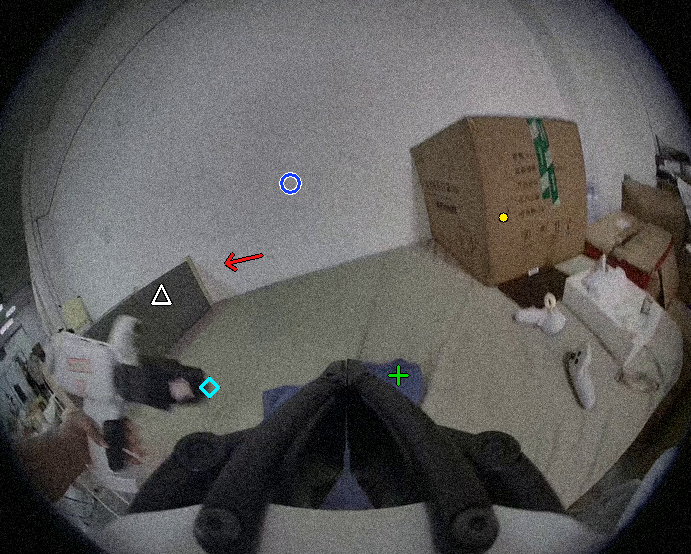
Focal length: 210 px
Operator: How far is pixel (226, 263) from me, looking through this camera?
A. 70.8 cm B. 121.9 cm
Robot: B
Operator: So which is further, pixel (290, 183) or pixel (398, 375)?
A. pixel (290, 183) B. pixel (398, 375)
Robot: A
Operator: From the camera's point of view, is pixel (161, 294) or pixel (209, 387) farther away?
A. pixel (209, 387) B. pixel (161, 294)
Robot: B
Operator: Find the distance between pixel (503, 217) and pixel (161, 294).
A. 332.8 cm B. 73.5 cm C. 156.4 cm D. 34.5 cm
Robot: C
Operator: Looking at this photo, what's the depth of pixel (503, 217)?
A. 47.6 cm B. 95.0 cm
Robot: A
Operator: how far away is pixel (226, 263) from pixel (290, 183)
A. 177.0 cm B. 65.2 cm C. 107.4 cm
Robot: B
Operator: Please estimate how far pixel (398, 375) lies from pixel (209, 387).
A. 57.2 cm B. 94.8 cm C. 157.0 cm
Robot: A
